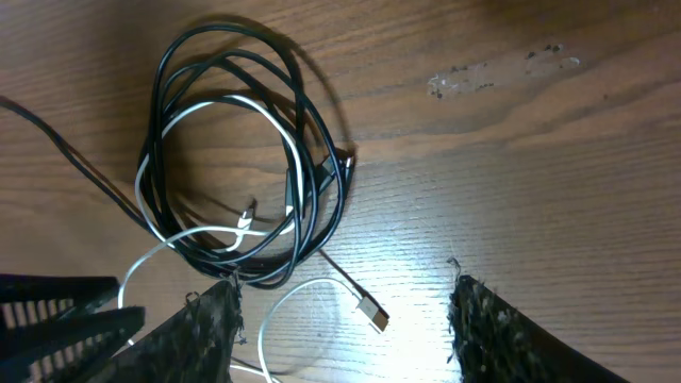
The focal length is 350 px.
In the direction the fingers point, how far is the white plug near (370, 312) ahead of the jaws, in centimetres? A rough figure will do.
approx. 13 centimetres
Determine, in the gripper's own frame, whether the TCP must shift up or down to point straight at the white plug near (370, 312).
down
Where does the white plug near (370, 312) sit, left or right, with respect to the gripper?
right
